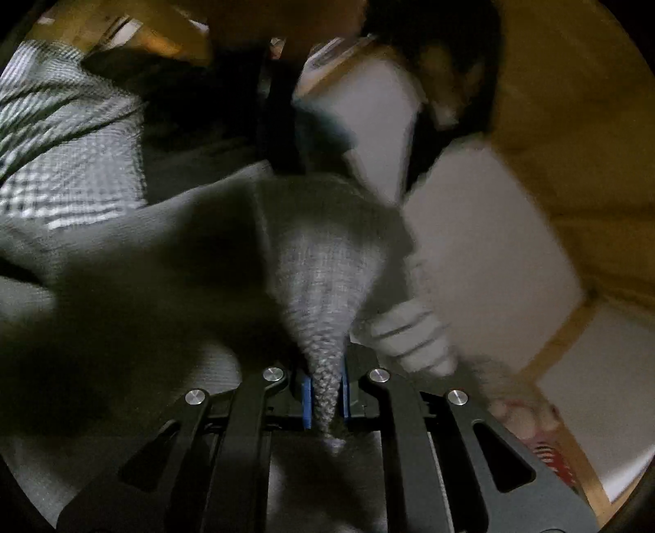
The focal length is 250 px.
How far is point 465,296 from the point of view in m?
1.04

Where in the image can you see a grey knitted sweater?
[328, 263]

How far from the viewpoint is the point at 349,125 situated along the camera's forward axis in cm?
105.6

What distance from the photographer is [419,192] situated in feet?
3.43

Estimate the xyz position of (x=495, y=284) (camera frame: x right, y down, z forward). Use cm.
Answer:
(81.6, 10.7, 100.7)

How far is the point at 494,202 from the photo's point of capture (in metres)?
0.97

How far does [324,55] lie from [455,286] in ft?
4.50

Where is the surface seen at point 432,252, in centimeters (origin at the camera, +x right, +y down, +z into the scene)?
(48.0, -4.6, 106.1)

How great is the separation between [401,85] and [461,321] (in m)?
1.19

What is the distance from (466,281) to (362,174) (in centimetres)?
69.1

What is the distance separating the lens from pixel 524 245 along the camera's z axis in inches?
37.60

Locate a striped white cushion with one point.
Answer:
[409, 332]

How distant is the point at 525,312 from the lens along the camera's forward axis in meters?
0.98

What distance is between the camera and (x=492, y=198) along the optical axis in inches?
38.26

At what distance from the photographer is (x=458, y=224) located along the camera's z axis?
1.02 m

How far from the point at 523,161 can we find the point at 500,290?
2.070 ft
